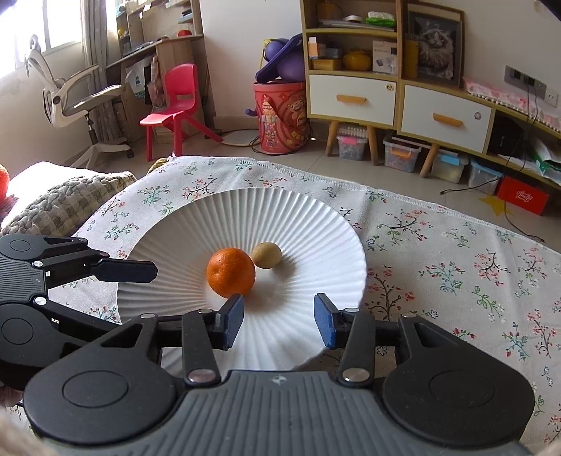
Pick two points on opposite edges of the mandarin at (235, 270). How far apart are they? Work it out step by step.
Physical size: about 4.0 cm
Edges: (206, 277), (254, 267)
Apparent size = sqrt((254 - 206)^2 + (277 - 267)^2) = 49 px
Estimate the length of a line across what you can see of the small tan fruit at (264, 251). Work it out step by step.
Physical size: about 2.3 cm
Edges: (260, 243), (272, 267)
Apparent size = sqrt((272 - 260)^2 + (267 - 243)^2) = 27 px
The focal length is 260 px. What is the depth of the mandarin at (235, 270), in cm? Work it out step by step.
Depth = focal length * physical size / apparent size = 260 * 4.0 / 49 = 21.2 cm
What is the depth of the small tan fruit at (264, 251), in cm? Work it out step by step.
Depth = focal length * physical size / apparent size = 260 * 2.3 / 27 = 22.1 cm
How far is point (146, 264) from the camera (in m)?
0.19
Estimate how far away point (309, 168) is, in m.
1.10
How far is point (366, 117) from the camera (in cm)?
93.0
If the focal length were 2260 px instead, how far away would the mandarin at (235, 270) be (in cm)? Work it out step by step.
Depth = focal length * physical size / apparent size = 2260 * 4.0 / 49 = 184.5 cm
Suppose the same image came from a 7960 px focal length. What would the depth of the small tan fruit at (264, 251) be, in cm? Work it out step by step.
Depth = focal length * physical size / apparent size = 7960 * 2.3 / 27 = 678.1 cm
